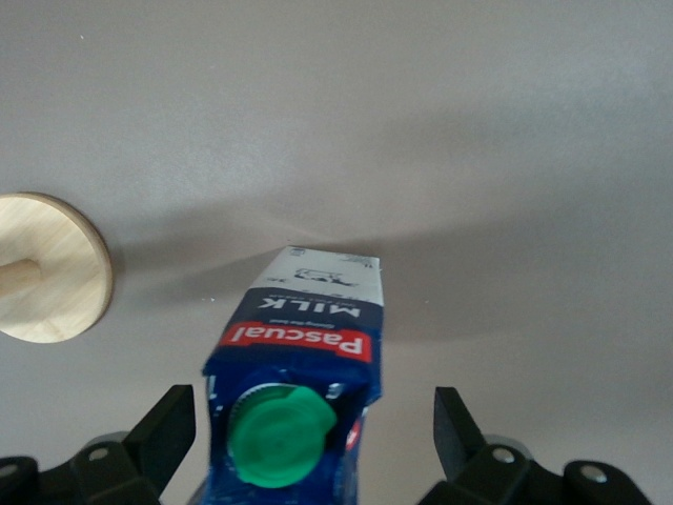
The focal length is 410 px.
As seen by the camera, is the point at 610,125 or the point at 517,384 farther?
the point at 517,384

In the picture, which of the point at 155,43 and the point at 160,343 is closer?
the point at 155,43

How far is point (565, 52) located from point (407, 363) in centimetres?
26.0

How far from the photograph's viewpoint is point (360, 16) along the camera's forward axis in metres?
0.279

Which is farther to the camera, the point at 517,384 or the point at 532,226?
the point at 517,384

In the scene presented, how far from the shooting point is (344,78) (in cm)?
28.9

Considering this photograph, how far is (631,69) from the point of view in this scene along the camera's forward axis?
28.1cm

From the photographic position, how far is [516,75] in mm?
285

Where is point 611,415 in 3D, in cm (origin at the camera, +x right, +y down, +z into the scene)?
(23.4, 13.6, 34.8)

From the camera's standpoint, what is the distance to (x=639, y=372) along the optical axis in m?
0.338

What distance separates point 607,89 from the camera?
0.285m

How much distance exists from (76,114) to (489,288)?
343 mm

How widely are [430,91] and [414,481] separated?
0.335 metres

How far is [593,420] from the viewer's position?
1.149 feet

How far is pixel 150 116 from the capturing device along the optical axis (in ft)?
0.984

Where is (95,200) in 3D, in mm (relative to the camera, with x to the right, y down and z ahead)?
(-192, -44, 317)

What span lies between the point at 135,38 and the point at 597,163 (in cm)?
34.7

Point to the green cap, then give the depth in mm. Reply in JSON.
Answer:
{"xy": [280, 437], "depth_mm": 131}
